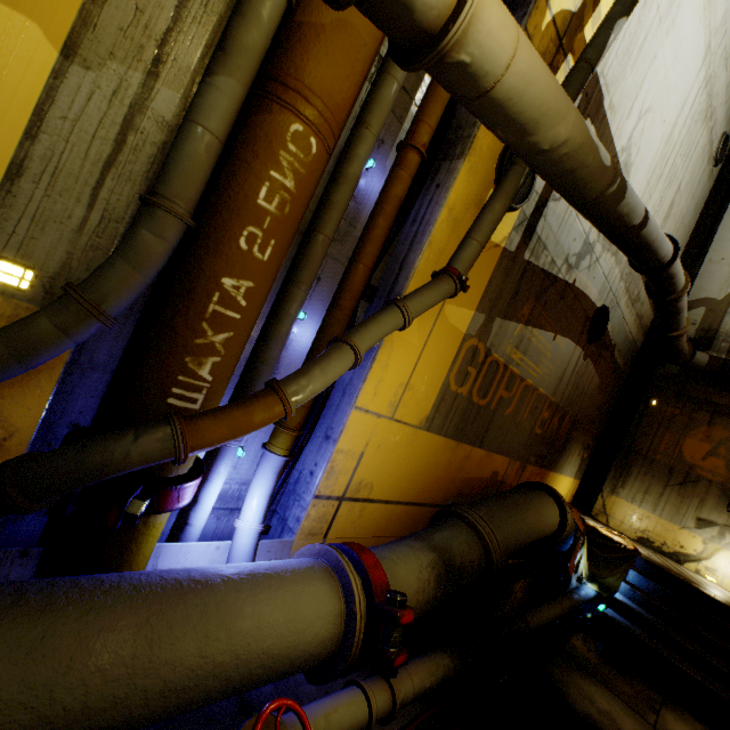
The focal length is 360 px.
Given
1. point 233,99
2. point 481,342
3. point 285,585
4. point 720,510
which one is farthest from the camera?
point 720,510

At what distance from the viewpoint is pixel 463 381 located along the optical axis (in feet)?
16.9

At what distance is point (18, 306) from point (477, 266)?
14.2 feet

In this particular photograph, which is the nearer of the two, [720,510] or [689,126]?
[689,126]

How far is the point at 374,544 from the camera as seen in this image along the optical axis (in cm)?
485

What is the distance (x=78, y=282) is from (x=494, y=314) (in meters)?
4.63

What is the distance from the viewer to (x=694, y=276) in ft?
32.9

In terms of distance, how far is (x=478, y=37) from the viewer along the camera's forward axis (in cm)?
207

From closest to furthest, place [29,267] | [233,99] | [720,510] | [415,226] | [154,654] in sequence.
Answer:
[154,654] < [29,267] < [233,99] < [415,226] < [720,510]

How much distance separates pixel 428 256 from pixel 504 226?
4.79 ft

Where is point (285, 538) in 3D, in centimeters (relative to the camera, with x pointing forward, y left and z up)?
(399, 87, -190)

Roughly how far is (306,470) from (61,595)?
8.10 ft

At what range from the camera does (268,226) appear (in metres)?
2.55

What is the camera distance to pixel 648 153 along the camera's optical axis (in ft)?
22.8

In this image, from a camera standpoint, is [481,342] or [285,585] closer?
[285,585]

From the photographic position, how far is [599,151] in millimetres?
3248

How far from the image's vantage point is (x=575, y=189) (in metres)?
3.50

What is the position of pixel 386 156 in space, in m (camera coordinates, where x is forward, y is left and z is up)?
(3.83, -0.22, 2.19)

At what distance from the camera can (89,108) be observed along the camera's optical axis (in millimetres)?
2018

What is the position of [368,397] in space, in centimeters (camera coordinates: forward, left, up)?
(404, -4, -36)

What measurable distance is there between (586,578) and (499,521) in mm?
4771

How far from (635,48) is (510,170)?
404 cm
